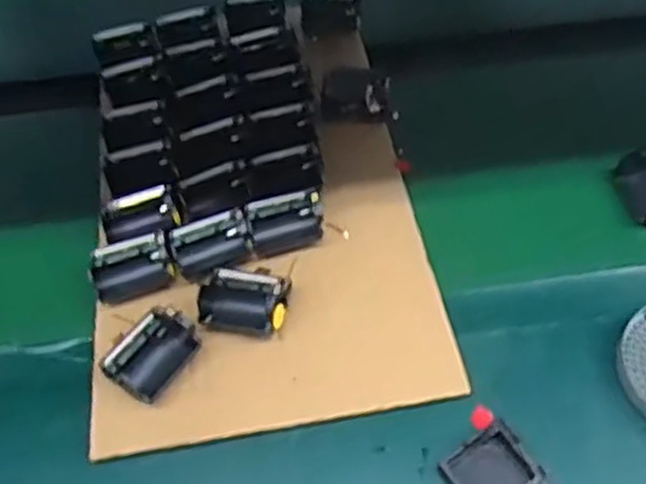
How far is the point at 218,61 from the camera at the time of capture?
2.573 feet

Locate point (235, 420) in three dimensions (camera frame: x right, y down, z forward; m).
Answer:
(-0.069, 0.140, 0.580)

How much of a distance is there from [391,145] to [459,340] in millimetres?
232

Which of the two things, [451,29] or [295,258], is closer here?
[295,258]

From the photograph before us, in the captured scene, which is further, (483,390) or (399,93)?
(399,93)

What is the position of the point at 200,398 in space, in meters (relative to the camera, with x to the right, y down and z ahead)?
(-0.098, 0.124, 0.586)

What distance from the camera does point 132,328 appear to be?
0.615 meters

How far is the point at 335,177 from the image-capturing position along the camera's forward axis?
724 mm

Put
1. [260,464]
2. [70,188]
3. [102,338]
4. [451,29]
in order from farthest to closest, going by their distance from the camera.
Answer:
1. [451,29]
2. [70,188]
3. [102,338]
4. [260,464]

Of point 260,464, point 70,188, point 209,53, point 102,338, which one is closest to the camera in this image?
point 260,464

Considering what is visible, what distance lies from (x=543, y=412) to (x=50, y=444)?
38.7cm

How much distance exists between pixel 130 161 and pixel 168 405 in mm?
254

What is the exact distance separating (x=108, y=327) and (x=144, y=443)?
11.3 cm

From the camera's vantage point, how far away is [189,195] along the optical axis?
0.693 meters

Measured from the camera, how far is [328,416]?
0.585 metres

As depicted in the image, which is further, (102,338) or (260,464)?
(102,338)

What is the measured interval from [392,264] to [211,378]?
0.193 metres

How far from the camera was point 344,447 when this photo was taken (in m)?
0.576

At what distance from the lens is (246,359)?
23.85 inches

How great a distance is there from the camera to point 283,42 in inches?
31.95

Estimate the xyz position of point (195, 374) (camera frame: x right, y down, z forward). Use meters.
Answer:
(-0.103, 0.107, 0.597)

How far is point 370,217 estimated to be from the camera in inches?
27.69

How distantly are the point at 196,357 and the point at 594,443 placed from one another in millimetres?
320
